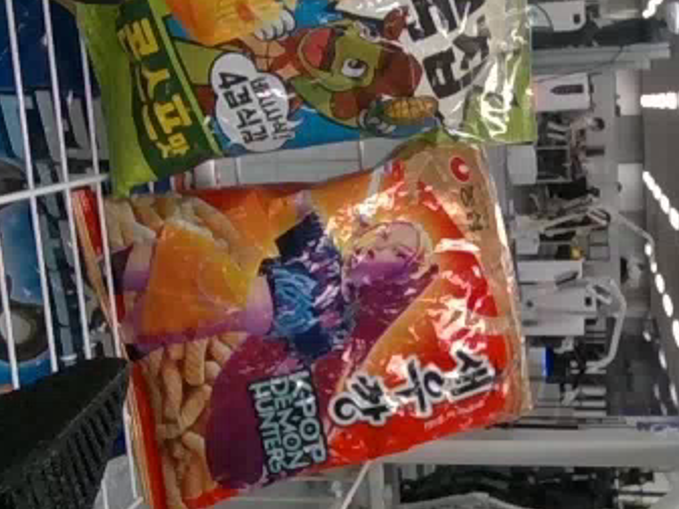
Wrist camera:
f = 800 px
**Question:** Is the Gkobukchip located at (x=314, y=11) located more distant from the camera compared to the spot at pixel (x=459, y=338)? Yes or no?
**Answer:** no

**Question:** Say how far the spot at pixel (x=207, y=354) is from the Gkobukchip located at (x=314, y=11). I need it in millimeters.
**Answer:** 172

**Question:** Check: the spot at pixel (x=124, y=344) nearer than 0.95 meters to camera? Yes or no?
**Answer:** yes

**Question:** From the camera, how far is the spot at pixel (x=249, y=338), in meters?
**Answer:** 0.400

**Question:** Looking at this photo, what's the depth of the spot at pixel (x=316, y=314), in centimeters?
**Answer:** 40.4

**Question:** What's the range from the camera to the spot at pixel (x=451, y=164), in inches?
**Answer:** 16.9

